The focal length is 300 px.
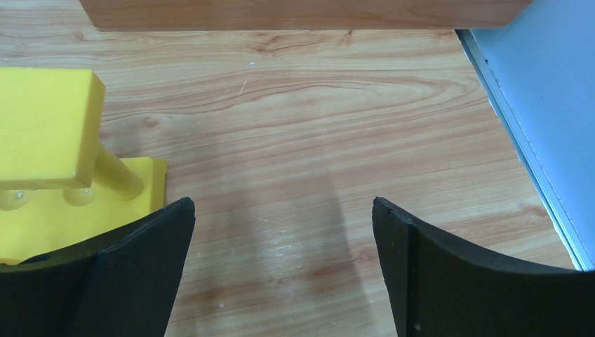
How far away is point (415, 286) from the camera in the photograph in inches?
3.83

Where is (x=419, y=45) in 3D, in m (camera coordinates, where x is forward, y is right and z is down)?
(0.255, 0.106, -0.103)

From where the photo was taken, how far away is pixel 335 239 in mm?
185

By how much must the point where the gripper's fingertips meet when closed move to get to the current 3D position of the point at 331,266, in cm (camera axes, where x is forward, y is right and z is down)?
(3.0, 2.8, 4.0)

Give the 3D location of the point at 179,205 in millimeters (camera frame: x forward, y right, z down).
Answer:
(132, -51, 17)

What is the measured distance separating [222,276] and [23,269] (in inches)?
4.61

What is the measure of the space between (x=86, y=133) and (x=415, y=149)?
7.75 inches

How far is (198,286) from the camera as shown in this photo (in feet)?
0.538

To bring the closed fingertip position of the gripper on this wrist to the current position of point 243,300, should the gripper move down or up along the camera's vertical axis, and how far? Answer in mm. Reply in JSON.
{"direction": "down", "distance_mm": 54}

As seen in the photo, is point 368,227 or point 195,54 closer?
point 368,227

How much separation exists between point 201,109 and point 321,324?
0.496 ft

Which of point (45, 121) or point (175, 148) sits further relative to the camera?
point (175, 148)

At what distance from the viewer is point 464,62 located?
0.841 feet

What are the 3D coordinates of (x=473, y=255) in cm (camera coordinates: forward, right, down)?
(7.9, 4.7, 2.3)

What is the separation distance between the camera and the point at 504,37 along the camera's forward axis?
0.293 m

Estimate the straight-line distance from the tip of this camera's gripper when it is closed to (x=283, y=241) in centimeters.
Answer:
4.0

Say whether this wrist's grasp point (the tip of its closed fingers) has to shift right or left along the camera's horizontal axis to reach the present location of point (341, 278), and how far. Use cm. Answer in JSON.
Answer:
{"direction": "right", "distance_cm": 3.3}

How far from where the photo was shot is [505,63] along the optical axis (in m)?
0.295

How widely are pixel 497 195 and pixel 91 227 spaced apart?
0.845 ft

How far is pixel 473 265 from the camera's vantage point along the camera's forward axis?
2.68 inches

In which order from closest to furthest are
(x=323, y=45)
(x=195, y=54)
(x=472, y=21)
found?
(x=195, y=54) < (x=323, y=45) < (x=472, y=21)

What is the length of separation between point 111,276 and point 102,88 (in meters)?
0.064

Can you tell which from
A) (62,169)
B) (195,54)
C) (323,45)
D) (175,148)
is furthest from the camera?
(323,45)

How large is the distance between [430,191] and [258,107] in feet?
0.433

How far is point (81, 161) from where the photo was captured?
92mm

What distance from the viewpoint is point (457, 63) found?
0.255m

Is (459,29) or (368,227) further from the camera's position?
(459,29)
